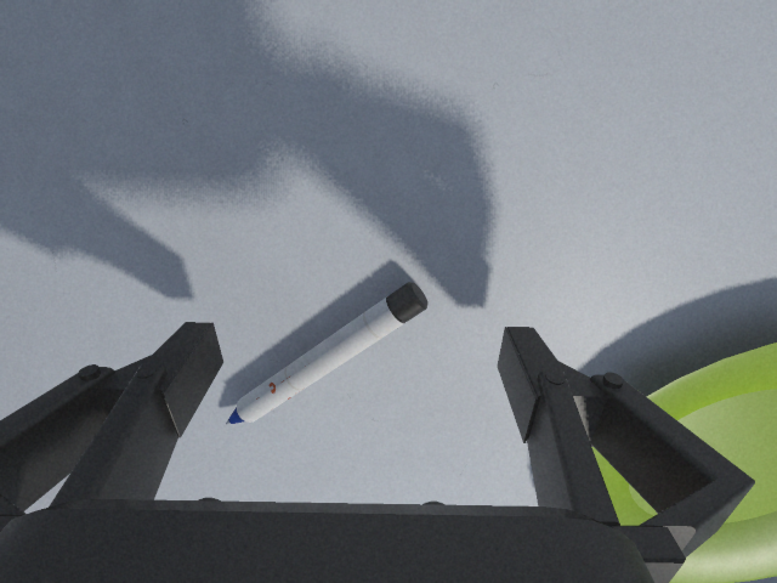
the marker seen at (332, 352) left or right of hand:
left
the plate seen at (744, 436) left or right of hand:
right
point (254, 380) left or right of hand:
left
